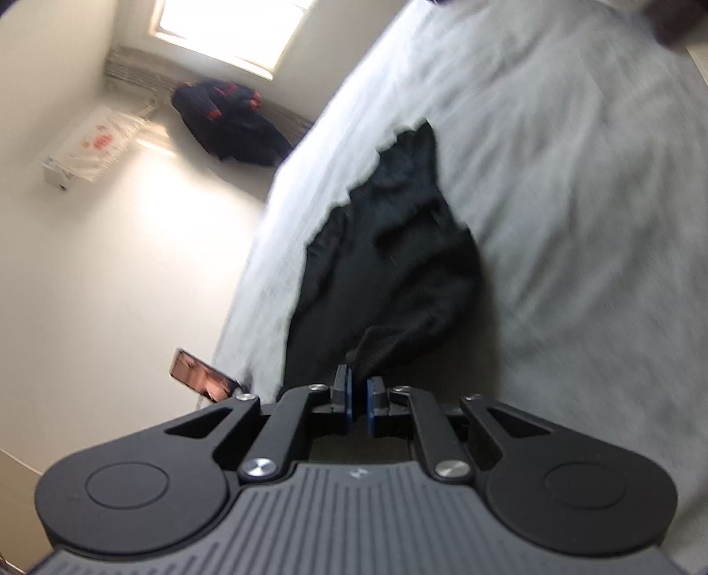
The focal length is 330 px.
Prompt: Which is the more faraway one, the dark jacket at (225, 120) or pixel (361, 214)?
Response: the dark jacket at (225, 120)

Prompt: How far is the phone at (201, 376) from where the picture was taken?
Response: about 672mm

Prompt: Roughly how far is the phone at (201, 376) from the dark jacket at (225, 120) in the actual scene?
Response: about 2342mm

Prompt: Is pixel (147, 217) nearer the camera than pixel (540, 378) is?
Response: no

Prompt: Say which is nearer to the lens: pixel (284, 186) or pixel (335, 126).
Response: pixel (335, 126)

Prompt: Which one is closer up, pixel (119, 307) or pixel (505, 94)?
Response: pixel (505, 94)

Prompt: Measure how far pixel (540, 378) and pixel (335, 126) are from each other.
Response: about 1107mm

